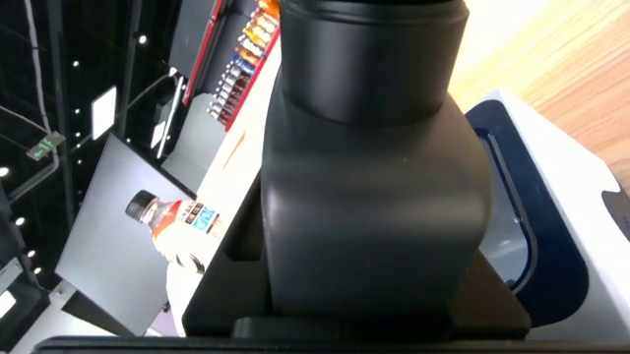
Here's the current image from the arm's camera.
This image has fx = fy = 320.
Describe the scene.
A large black device or gripper part fills the middle of the view, above a light wood-look surface with a white and dark blue container on the right. On the left is a bottle with a black cap, with a row of colorful items in a red-edged rack above it. The background shows a dark ceiling with small lights and a large grey panel, all tilted in the view.
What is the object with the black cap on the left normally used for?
Holding a drink
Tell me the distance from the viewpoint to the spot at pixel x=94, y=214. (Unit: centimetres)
70.2
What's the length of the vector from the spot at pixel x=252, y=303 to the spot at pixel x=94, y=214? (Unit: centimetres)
78.1
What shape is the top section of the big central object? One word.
Cylindrical
